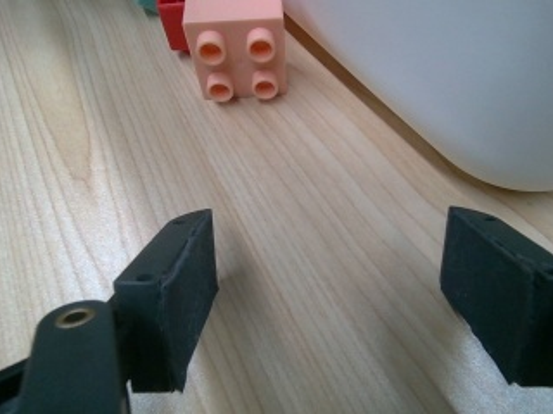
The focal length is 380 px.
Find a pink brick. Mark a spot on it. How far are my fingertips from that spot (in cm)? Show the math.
Where the fingertips would meet: pixel (328, 228), depth ≈ 11.2 cm
Pink brick: pixel (234, 28), depth ≈ 11.9 cm
Forward = object depth - fingertip depth = 11.9 - 11.2 = 0.7 cm
Right of the fingertips ≈ -2.9 cm
Down from the fingertips ≈ -6.3 cm
Distance = sqrt(forward^2 + right^2 + down^2) = sqrt(0.7^2 + (-2.9)^2 + (-6.3)^2) = 7.0 cm
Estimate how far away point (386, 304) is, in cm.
10.3
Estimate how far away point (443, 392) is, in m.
0.092
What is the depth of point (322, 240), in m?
0.113
